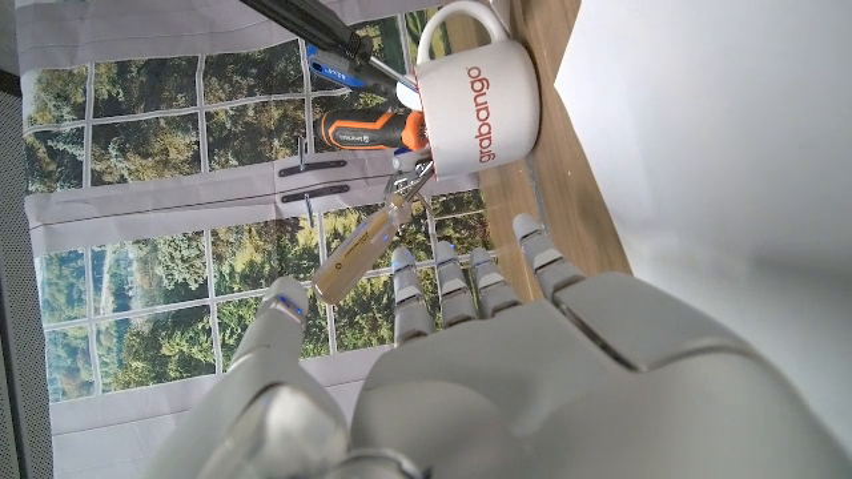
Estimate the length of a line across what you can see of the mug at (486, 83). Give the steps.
Physical size ≈ 8.8 cm
Endpoints: (420, 96), (536, 74)
Size in the image = √((536 − 420)² + (96 − 74)²) = 118 px
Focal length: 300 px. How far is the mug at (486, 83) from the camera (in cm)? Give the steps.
Distance = focal length × physical size ÷ size in the image = 300 × 8.8 ÷ 118 = 22.4 cm
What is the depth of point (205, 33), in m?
0.594
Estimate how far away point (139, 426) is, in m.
0.496
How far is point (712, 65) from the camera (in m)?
0.096
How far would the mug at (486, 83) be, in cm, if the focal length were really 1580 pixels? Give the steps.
Distance = focal length × physical size ÷ size in the image = 1580 × 8.8 ÷ 118 = 117.8 cm
